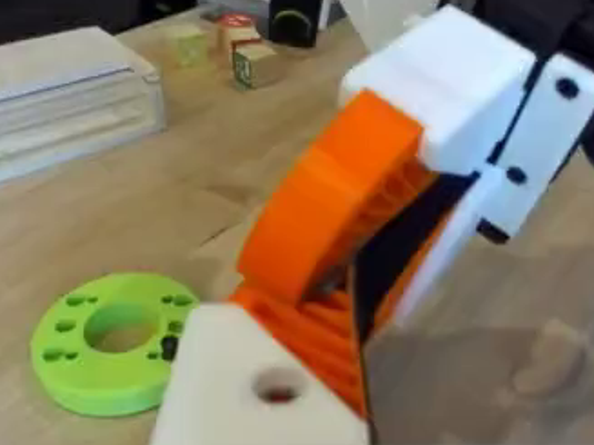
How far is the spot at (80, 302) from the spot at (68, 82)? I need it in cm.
Estimated: 21.2 cm.

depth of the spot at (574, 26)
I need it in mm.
The camera is 180 mm from the spot at (574, 26).

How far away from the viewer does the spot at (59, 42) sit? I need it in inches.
I'd say 22.4 in.

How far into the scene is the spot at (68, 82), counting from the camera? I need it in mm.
Roughly 522 mm.

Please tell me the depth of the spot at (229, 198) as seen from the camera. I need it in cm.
Estimated at 48.5 cm.

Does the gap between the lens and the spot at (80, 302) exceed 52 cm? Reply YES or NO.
NO.

